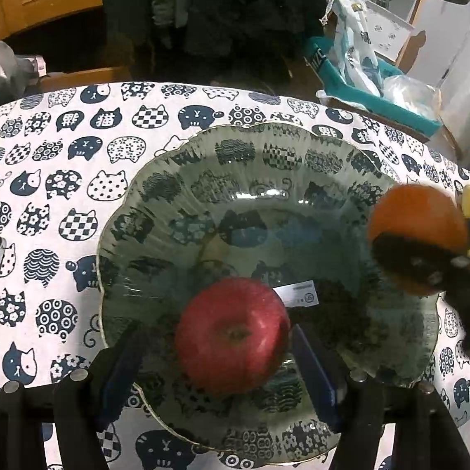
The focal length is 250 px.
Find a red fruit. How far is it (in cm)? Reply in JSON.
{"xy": [234, 328], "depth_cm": 12.5}
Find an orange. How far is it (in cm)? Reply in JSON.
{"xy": [410, 211], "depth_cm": 9.0}
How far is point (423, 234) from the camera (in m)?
0.081
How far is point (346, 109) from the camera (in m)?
0.410
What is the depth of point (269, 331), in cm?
12.3
